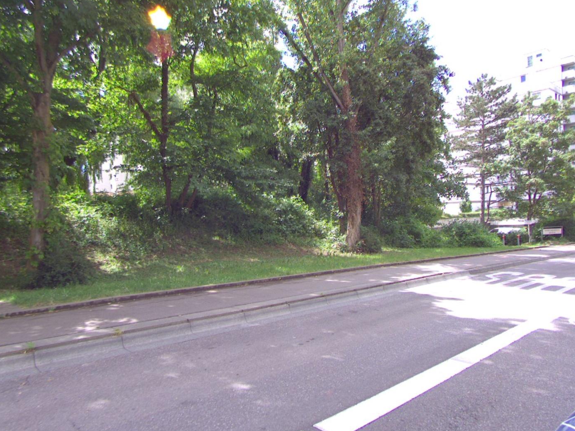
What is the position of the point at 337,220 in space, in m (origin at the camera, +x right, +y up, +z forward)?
(2.37, -0.23, 20.49)

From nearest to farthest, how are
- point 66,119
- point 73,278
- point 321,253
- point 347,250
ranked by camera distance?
point 73,278 → point 66,119 → point 321,253 → point 347,250

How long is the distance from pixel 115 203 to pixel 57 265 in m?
7.53

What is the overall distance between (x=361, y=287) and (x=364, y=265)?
3.48 m

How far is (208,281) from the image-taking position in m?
8.53

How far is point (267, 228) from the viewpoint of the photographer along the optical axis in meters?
17.2

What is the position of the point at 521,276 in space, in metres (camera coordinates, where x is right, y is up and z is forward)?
(6.24, -1.59, 11.77)

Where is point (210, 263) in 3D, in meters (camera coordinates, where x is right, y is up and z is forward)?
(-2.32, -1.39, 12.21)

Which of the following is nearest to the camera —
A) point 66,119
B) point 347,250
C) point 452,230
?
point 66,119

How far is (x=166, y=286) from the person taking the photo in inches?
306

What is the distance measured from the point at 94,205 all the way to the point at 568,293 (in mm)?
14145

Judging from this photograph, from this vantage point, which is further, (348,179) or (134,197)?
(348,179)

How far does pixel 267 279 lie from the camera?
941 cm

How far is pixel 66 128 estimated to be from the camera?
11.7 metres

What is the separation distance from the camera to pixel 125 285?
311 inches

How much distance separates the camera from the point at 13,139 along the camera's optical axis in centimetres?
975

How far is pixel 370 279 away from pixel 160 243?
688 cm

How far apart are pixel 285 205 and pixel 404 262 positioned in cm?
690

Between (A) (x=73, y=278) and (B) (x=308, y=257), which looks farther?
(B) (x=308, y=257)

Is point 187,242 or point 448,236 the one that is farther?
point 448,236

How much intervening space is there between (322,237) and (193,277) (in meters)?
10.0

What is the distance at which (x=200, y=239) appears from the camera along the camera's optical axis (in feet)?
48.4

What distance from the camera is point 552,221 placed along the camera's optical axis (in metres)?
31.2
